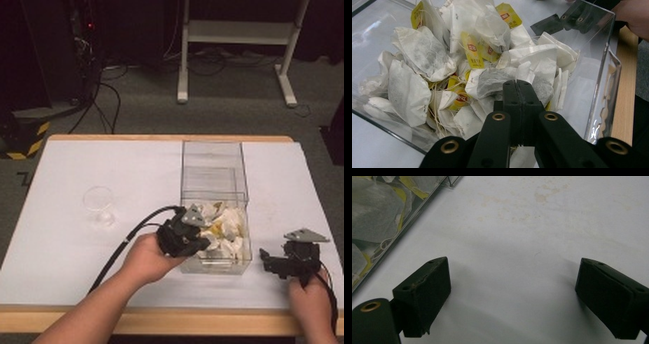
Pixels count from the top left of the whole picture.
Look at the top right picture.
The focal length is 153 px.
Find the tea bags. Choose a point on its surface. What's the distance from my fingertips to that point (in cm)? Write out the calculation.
Where the fingertips would meet: pixel (513, 94), depth ≈ 11.4 cm
Tea bags: pixel (439, 60), depth ≈ 12.9 cm
Forward = object depth − fingertip depth = 12.9 − 11.4 = 1.5 cm
Right of the fingertips ≈ -6.1 cm
Down from the fingertips ≈ -2.8 cm
Distance = √(forward² + right² + down²) = √(1.5² + (-6.1)² + (-2.8)²) = 6.9 cm
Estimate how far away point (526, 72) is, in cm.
11.5
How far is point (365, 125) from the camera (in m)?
0.161
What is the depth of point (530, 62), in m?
0.129
